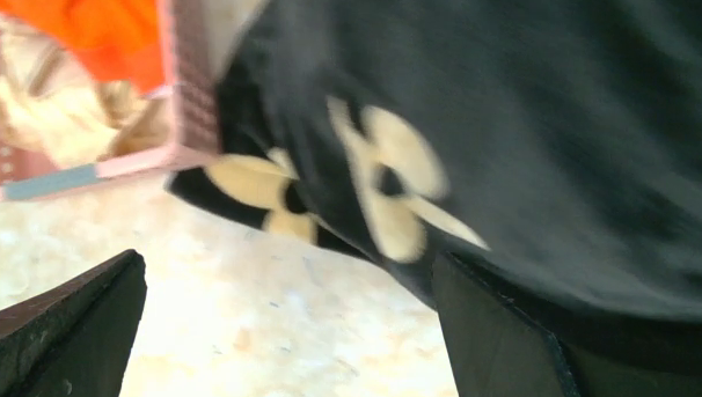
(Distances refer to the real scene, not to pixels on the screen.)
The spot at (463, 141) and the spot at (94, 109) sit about 307 mm from each other.
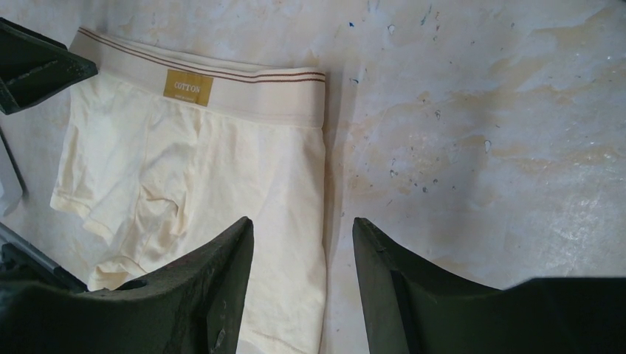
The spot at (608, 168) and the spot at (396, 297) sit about 132 mm from each other.
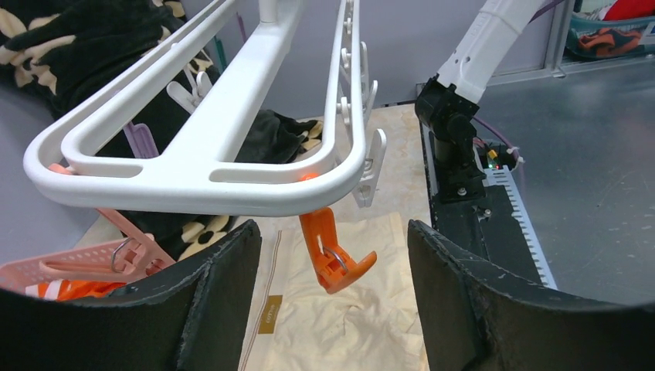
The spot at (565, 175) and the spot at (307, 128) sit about 495 mm from each other.
